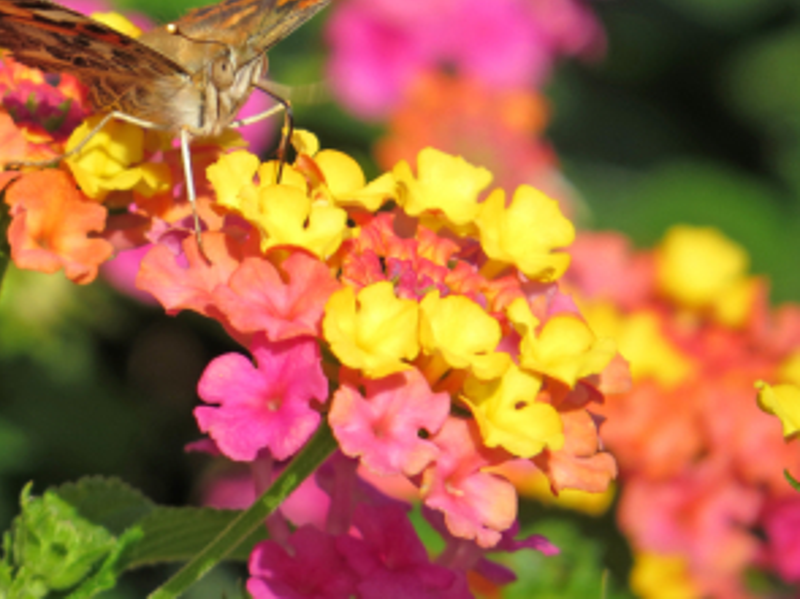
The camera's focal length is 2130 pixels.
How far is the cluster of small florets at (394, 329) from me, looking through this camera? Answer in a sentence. From the viewpoint of this photo, the cluster of small florets at (394, 329) is 12.8 cm away.
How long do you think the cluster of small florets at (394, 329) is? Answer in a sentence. End to end, the cluster of small florets at (394, 329) spans about 3.1 cm.
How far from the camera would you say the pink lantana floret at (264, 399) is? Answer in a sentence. The distance from the camera to the pink lantana floret at (264, 399) is 13.1 cm.
